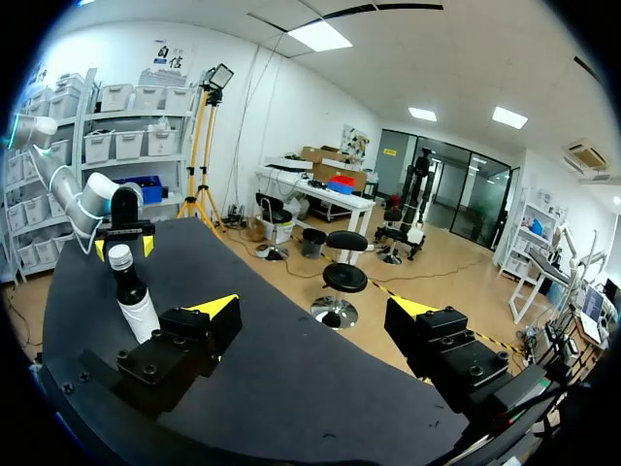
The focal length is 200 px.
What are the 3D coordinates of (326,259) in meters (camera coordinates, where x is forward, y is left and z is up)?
(2.259, -0.126, -0.339)

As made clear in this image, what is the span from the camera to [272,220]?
185.0cm

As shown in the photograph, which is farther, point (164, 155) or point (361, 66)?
point (361, 66)

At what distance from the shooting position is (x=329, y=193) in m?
1.959

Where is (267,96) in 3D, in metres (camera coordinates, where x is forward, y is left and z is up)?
(2.318, 0.652, 1.806)

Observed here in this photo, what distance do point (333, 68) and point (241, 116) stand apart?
63.91 inches

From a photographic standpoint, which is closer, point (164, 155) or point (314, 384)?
point (314, 384)

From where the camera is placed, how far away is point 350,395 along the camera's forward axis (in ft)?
0.826

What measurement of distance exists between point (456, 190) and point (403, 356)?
440.9 centimetres

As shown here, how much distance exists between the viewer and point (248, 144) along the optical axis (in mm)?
2456

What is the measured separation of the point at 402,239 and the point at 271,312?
2.371 m

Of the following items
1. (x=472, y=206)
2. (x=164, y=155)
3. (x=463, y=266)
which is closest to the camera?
(x=164, y=155)

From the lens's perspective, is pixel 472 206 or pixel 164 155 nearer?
pixel 164 155

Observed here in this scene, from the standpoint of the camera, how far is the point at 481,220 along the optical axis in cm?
368.2

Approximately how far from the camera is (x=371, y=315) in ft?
5.020

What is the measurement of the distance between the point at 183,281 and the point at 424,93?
3647mm

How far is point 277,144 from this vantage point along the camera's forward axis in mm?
2790

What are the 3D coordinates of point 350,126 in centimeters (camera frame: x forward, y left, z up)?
(390.0, -75.1, 216.0)

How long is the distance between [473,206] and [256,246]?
474.1 centimetres

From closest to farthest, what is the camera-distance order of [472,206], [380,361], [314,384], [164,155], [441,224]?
1. [314,384]
2. [380,361]
3. [164,155]
4. [472,206]
5. [441,224]

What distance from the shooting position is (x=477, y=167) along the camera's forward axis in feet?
11.573

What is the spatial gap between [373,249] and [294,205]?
1.284 meters

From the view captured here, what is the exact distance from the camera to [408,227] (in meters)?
2.792
